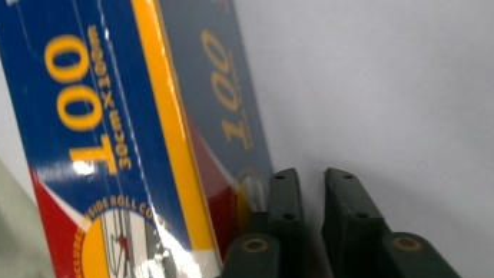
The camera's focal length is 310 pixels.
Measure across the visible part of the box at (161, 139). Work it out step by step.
True size ≈ 8.6 cm
Opposite edges: (31, 172), (257, 115)
Apparent size = √((257 − 31)² + (172 − 115)²) = 233 px
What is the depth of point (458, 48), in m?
0.119
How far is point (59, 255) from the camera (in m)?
0.107
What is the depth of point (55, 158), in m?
0.107
